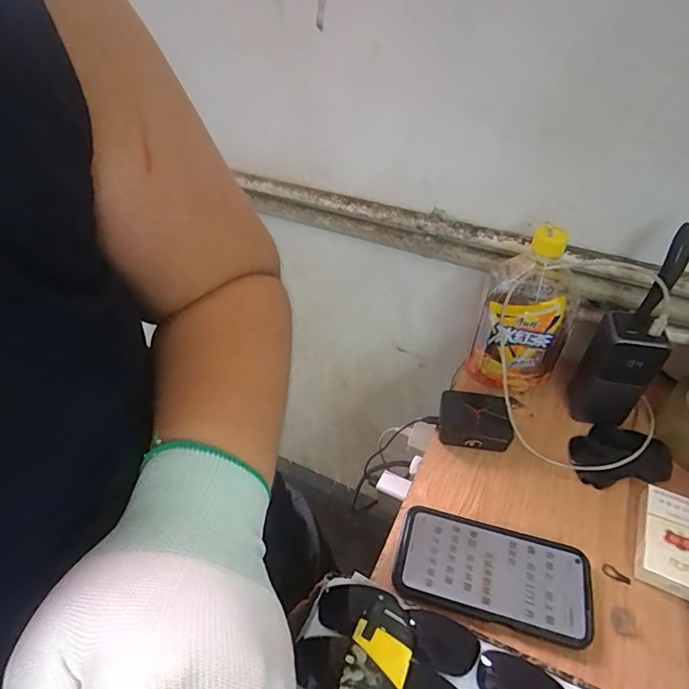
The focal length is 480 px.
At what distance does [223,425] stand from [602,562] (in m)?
0.40

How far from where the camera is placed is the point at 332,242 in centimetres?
68.2

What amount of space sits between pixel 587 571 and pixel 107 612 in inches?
16.41

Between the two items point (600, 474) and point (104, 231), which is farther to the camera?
point (600, 474)

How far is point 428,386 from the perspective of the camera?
79.5 cm

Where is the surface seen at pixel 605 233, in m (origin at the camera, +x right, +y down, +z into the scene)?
(0.314, -0.135, 0.575)

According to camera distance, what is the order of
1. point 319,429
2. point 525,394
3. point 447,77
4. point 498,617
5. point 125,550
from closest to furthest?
1. point 125,550
2. point 498,617
3. point 447,77
4. point 525,394
5. point 319,429

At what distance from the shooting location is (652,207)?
51.8 cm

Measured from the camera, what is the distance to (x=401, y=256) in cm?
64.2

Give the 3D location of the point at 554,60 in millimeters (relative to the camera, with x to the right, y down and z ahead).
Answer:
(161, -218, 365)

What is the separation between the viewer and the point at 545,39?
34.6cm

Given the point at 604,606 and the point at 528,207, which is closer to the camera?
the point at 604,606

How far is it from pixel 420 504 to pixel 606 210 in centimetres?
39.9

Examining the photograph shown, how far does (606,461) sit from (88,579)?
1.663 ft

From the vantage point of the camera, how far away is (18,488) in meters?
0.23

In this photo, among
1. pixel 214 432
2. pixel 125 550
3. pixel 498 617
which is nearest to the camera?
pixel 125 550

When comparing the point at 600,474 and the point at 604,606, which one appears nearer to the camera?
the point at 604,606

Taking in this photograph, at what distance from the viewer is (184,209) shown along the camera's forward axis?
0.847 feet

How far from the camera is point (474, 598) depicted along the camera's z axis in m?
0.40

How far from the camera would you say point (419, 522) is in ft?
1.48

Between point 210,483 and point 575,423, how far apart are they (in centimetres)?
47.2

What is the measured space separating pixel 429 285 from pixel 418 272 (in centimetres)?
2.4

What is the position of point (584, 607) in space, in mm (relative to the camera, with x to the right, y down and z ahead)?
(199, 217, 394)
